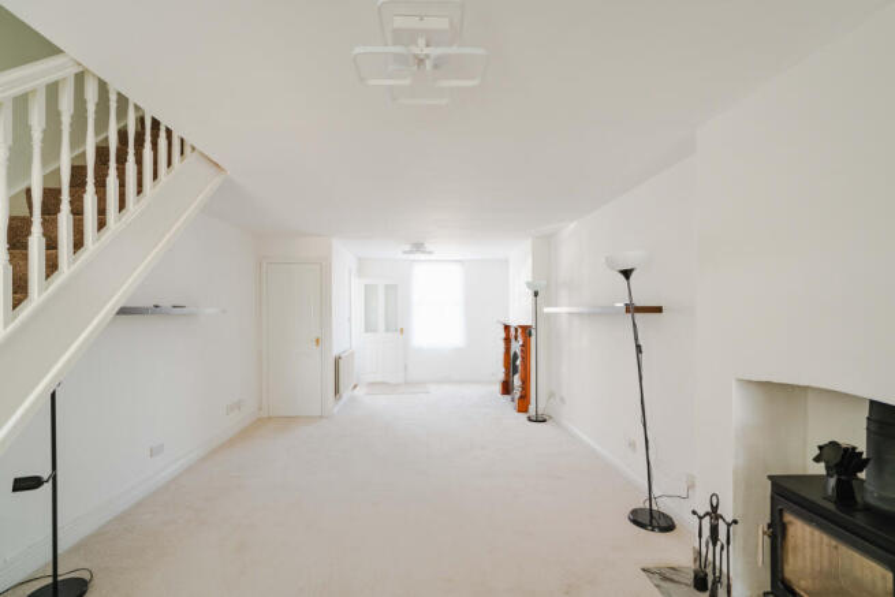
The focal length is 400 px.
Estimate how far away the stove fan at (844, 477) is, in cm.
146.5
